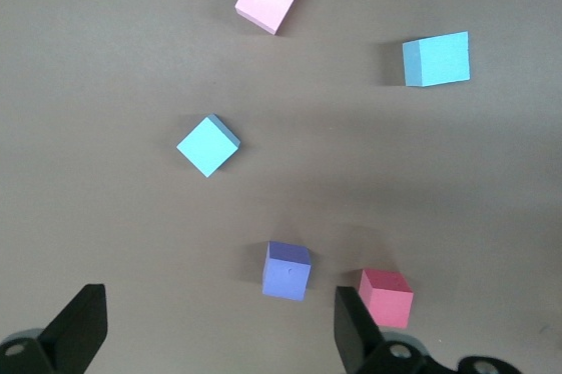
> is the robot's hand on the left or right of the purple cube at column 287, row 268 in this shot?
left
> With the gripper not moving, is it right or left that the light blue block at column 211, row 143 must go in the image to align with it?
right
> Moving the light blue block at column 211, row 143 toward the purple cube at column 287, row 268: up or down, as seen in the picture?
down
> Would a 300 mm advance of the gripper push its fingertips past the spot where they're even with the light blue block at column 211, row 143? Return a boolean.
false
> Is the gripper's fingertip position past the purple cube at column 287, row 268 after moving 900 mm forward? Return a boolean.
true
